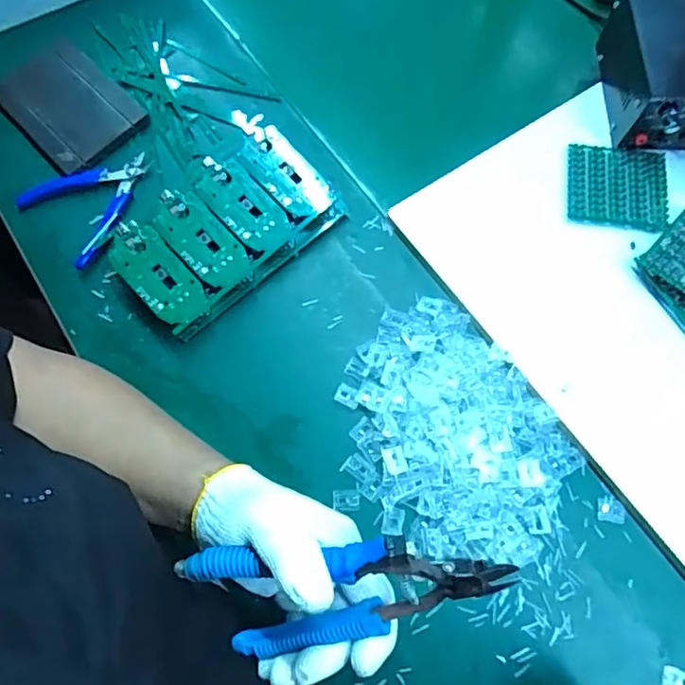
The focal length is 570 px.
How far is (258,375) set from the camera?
476mm

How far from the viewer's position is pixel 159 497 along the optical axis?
0.390m

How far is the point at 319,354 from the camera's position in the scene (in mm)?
481

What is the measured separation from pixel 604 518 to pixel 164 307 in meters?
0.381

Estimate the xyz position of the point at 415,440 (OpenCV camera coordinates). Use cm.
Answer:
(5.7, 7.6, 44.6)

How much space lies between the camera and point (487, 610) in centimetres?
41.4

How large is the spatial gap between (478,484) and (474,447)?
1.10 inches

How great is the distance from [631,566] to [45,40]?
2.347 ft

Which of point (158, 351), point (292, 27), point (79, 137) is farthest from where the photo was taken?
point (292, 27)

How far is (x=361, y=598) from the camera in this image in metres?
0.355

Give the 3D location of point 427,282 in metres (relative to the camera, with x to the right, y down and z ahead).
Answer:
(0.074, -0.053, 0.503)

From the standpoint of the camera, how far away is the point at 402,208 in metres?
0.518

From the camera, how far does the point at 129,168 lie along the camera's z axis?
528 mm

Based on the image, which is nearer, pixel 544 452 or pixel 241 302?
pixel 544 452

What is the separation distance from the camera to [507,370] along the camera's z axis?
18.21 inches

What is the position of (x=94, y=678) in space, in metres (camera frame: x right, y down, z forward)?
(-0.099, 0.134, 0.228)

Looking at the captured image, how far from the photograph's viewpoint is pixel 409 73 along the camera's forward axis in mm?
1020

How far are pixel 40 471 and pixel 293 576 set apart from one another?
140 millimetres

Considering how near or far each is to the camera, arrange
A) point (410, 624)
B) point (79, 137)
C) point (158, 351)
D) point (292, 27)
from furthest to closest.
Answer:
1. point (292, 27)
2. point (79, 137)
3. point (158, 351)
4. point (410, 624)

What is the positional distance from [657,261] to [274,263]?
31.9 centimetres

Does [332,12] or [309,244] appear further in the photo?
[332,12]

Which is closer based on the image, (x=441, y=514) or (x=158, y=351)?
(x=441, y=514)

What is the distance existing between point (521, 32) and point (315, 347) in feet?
2.366
